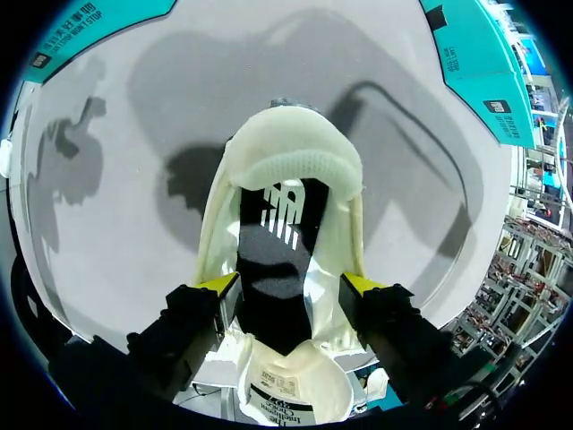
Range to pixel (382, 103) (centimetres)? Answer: about 17.1 cm
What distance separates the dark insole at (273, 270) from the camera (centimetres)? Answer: about 14.3 cm
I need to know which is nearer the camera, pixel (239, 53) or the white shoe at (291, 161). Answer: the white shoe at (291, 161)
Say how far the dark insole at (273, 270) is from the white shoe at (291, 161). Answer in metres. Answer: about 0.096 m
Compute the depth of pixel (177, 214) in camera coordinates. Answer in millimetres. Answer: about 159 mm
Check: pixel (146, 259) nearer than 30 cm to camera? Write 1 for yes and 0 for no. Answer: 1
